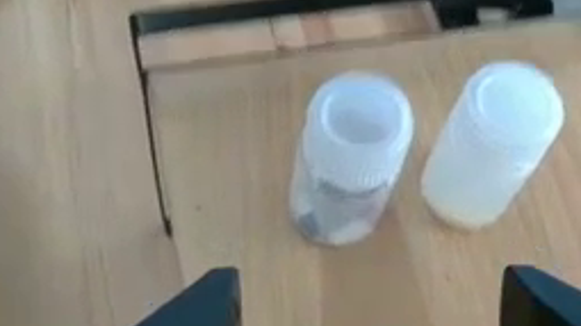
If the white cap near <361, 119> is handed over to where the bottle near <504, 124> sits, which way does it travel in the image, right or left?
right
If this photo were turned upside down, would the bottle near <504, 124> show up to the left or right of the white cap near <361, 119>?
left
